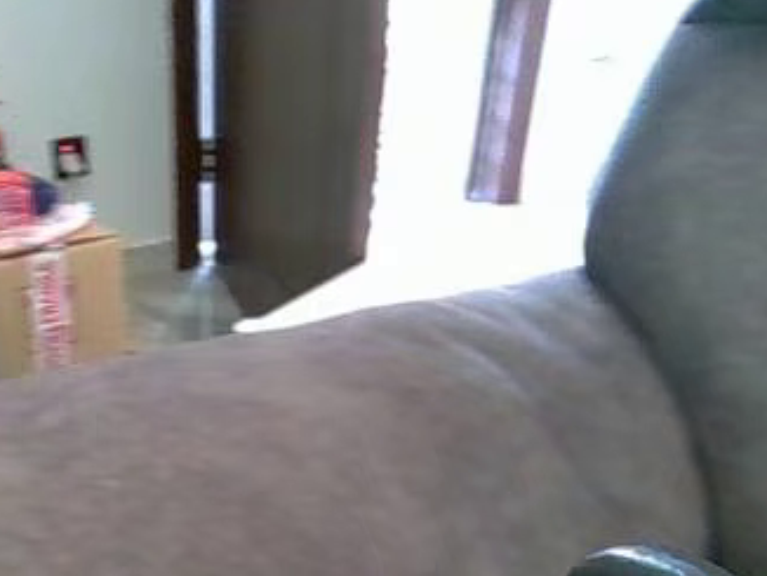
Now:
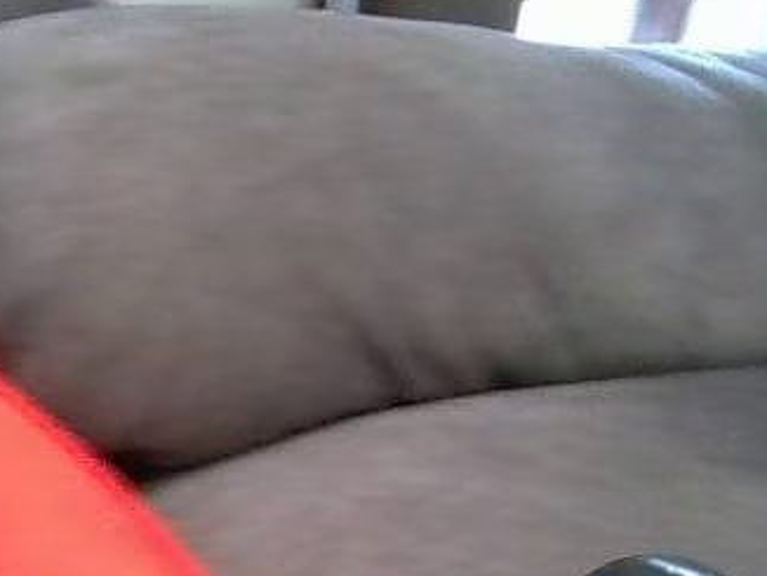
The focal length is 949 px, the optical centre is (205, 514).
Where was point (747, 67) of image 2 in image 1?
[550, 330]
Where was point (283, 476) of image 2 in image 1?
out of view
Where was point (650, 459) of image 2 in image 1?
out of view
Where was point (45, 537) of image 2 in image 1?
out of view
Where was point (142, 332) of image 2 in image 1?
out of view
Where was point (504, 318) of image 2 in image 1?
out of view
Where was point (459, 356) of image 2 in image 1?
out of view
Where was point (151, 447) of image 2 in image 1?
out of view
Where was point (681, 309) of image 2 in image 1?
out of view
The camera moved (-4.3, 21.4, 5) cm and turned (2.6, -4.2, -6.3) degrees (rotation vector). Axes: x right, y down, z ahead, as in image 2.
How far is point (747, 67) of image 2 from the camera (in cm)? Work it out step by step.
Match in image 1: (550, 330)
Lens distortion: small
Corrected for the turn = (550, 330) rotated by (-2.6, 4.2, 6.3) degrees = (645, 413)
Shift in y = 413 − 67 = 346 px
Pixels from centre = 413 − 514 = -101 px
Depth = (focal length × move down − pixels from centre × move ahead) / shift = (949 × 21.4 − (-101) × 5) / 346 = (20308.6 − (-505)) / 346 = 20813.6 / 346 = 60.2 cm
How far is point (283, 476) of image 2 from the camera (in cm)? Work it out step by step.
Match in image 1: out of view, so can't triangulate
Depth by eye ≈ 37.1 cm
